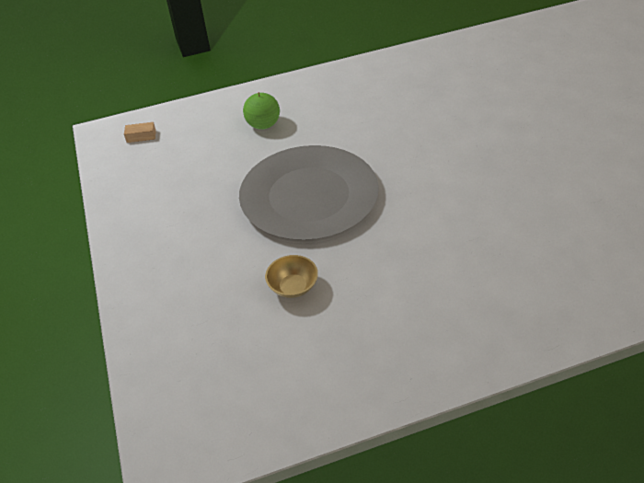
What's the camera depth reading for the plate seen at column 308, row 192?
A: 77cm
B: 127cm
B: 127cm
How much distance separates the camera from the bowl seen at column 292, row 276?
A: 70cm
B: 113cm
B: 113cm
How far into the scene is the spot at pixel column 334, row 98, counting from the camera?
A: 611cm
B: 301cm
C: 1239cm
D: 148cm
D: 148cm
How far from the bowl seen at column 292, row 276 is the plate seen at column 308, row 192?
A: 21cm
B: 42cm
A: 21cm
How far into the scene is the block seen at column 140, row 132, counting from the camera?
A: 76cm
B: 141cm
C: 41cm
D: 22cm
B: 141cm
What's the depth to the spot at pixel column 148, row 135?
A: 43cm
B: 78cm
C: 258cm
D: 141cm
D: 141cm
